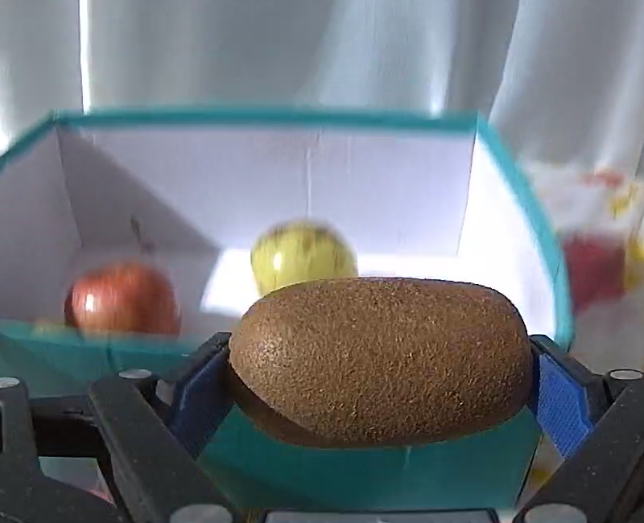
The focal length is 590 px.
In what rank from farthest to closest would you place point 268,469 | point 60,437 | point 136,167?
point 136,167 → point 268,469 → point 60,437

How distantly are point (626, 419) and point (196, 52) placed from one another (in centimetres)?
44.1

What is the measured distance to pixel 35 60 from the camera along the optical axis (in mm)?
447

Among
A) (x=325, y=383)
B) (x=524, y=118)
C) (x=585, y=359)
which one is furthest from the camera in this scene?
(x=524, y=118)

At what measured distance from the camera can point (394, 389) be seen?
11.5 cm

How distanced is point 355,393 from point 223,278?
0.935 ft

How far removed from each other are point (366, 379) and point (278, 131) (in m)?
0.268

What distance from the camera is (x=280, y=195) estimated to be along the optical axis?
0.386 metres

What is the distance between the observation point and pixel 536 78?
448 millimetres

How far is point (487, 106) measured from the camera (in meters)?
0.471

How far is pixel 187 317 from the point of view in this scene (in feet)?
1.177

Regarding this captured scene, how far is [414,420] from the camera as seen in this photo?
0.116 meters

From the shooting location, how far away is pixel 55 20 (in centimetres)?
42.8

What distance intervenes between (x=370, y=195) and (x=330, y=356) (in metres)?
0.273

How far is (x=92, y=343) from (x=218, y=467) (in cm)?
7.3

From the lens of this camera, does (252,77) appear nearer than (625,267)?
No

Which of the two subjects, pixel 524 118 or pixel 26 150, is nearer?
pixel 26 150

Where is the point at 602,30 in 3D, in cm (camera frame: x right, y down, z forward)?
(22.1, -18.1, 41.4)

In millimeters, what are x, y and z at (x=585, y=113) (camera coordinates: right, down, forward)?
(224, -123, 466)

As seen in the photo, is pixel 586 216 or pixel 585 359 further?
pixel 586 216

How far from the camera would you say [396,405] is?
115mm

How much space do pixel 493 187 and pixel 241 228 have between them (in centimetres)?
17.1

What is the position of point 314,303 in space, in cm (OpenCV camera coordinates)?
(-0.2, 0.9, 12.3)
